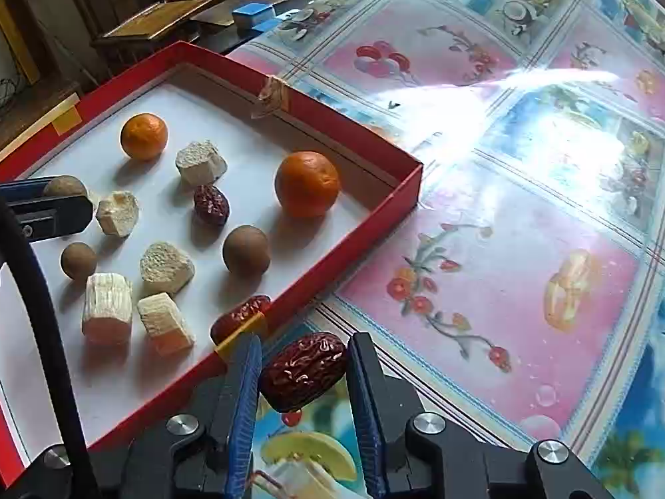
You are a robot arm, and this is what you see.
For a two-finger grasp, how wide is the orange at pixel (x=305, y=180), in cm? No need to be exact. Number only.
3
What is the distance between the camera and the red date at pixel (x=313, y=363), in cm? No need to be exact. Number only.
11
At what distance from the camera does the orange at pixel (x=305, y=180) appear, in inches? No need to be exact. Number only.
8
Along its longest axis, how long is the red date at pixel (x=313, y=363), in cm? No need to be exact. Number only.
3
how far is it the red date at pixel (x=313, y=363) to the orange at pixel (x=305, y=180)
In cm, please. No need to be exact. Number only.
11
